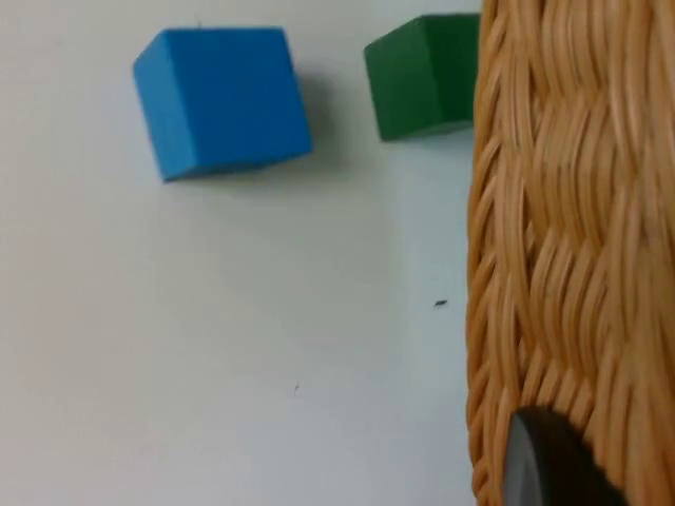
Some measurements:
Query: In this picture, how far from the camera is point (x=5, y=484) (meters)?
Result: 0.256 m
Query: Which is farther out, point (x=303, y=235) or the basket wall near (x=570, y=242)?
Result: point (x=303, y=235)
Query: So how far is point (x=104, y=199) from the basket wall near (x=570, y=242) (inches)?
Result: 9.0 in
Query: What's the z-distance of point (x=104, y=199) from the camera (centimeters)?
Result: 27.8 cm
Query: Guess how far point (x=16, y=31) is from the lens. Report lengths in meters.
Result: 0.265 m
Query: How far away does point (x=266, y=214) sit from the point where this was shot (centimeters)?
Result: 31.5 cm
